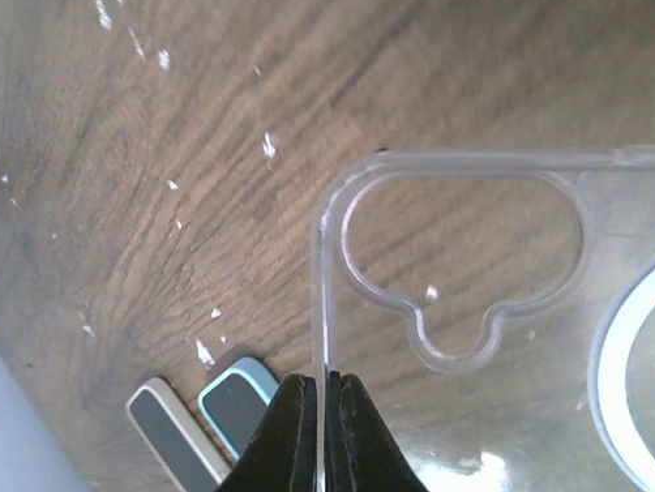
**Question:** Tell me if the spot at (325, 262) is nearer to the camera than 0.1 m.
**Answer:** no

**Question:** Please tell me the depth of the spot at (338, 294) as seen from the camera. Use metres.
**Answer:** 0.215 m

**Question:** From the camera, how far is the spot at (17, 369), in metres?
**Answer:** 0.644 m

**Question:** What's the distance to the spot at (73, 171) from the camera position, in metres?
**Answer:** 0.317 m

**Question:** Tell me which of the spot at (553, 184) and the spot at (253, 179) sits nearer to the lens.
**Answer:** the spot at (553, 184)

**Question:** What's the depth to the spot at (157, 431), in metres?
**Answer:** 0.381 m

